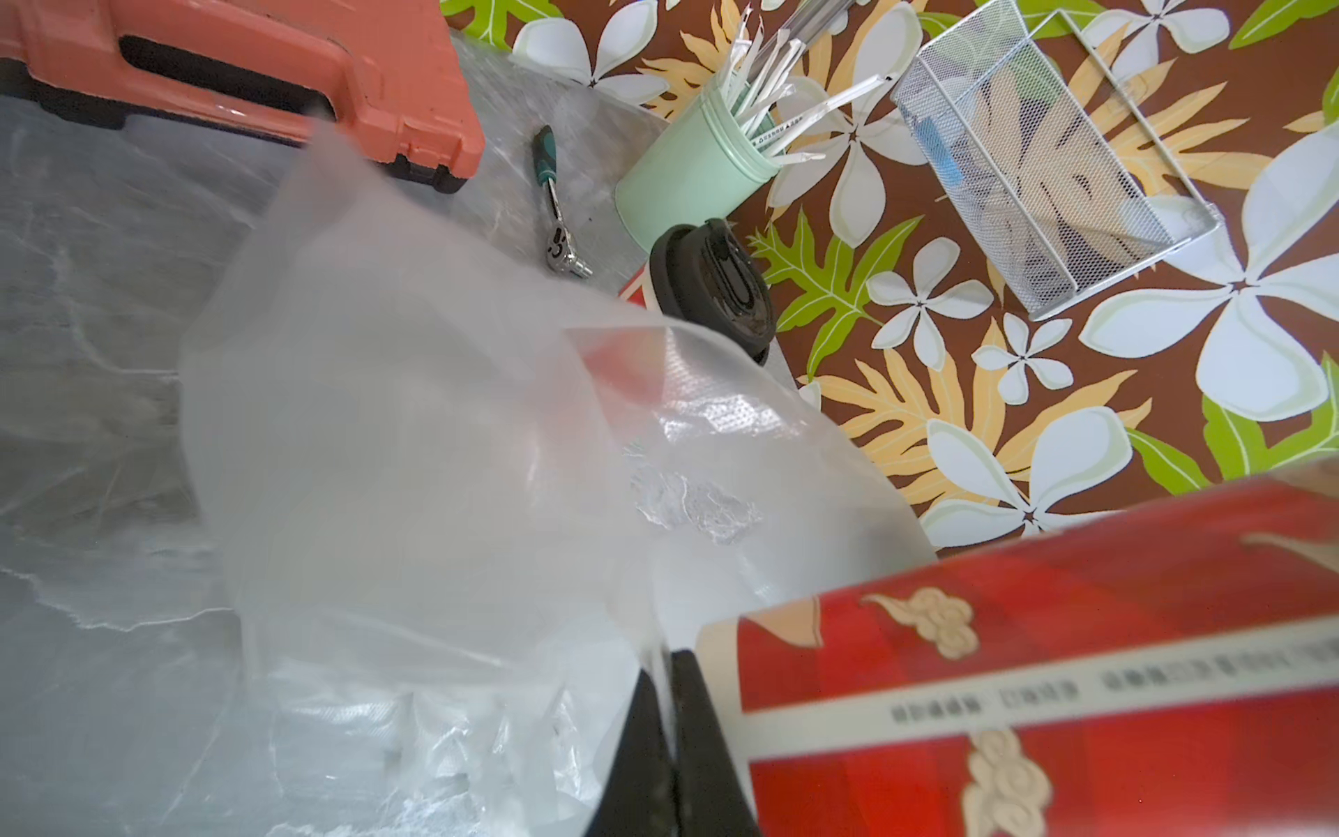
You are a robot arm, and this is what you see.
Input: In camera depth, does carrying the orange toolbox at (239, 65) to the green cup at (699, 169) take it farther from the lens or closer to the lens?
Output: Farther.
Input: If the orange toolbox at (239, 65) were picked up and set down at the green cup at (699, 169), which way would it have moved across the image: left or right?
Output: Right.
